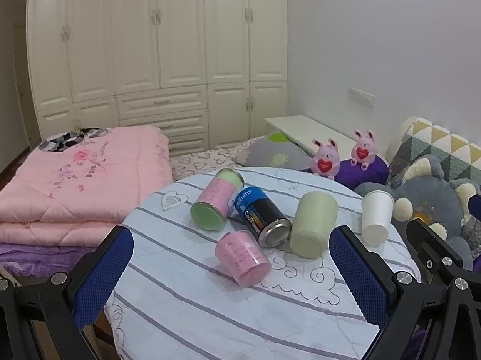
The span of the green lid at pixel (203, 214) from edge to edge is 6.5 cm.
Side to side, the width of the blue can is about 6.0 cm.
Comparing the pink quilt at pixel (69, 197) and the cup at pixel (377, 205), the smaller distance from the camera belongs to the cup.
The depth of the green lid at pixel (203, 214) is 41.3 cm.
